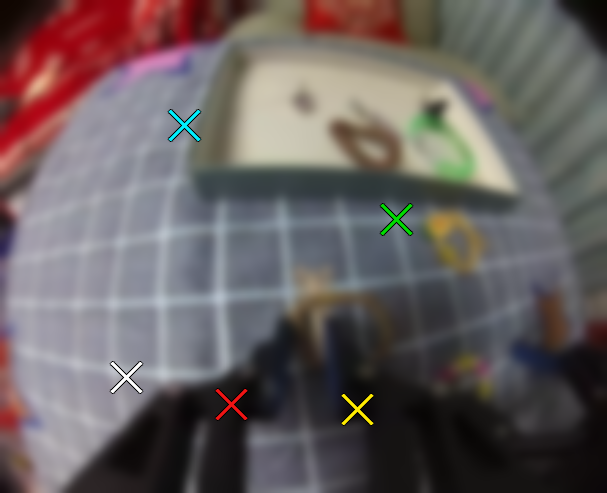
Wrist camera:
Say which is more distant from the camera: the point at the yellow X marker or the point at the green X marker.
point at the green X marker
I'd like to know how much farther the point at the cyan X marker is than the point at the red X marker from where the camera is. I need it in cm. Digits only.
11.5
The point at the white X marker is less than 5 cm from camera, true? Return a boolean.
False
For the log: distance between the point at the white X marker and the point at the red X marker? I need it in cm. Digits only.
10.1
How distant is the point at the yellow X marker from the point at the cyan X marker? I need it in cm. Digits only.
23.0
